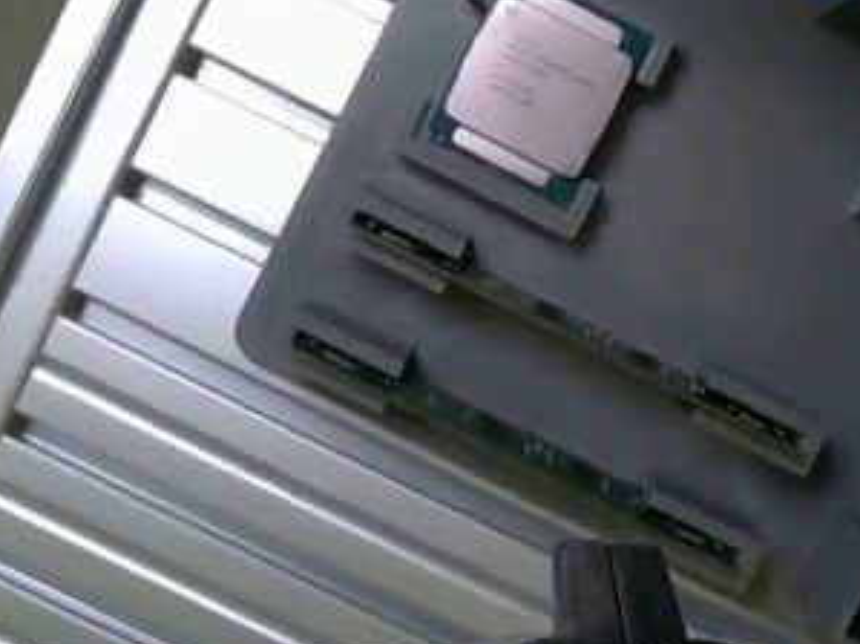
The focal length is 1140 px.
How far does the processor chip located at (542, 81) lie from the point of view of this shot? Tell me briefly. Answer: From the viewpoint of this photo, the processor chip located at (542, 81) is 0.309 m away.
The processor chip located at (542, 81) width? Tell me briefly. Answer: For the processor chip located at (542, 81), the width is 0.042 m.
